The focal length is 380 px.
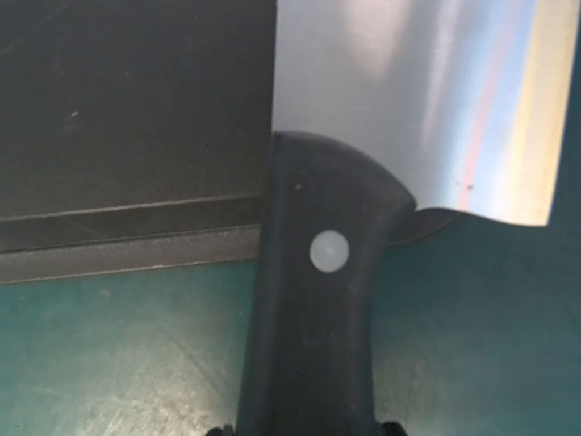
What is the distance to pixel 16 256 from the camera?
0.13 metres

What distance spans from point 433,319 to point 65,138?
0.14 m

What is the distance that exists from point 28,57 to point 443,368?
0.579ft

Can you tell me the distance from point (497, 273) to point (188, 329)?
0.11 m

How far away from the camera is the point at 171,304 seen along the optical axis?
0.430ft

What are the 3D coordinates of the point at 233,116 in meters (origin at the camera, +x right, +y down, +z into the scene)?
(-0.020, -0.033, 0.136)

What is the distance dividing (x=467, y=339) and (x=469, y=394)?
1.8cm

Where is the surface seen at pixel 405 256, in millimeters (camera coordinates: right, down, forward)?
(41, 13, 135)

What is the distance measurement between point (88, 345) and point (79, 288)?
1.9 cm

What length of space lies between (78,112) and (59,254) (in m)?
0.05

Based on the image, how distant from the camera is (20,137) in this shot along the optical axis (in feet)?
0.43

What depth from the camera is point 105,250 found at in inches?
5.14

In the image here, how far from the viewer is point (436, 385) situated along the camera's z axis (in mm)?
132

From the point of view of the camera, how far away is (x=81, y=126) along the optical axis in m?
0.13

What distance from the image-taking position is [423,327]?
0.438 feet

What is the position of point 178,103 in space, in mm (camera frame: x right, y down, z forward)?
(-39, -37, 136)

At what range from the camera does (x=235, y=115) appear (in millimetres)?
136

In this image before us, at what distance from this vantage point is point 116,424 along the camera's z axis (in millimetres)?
127
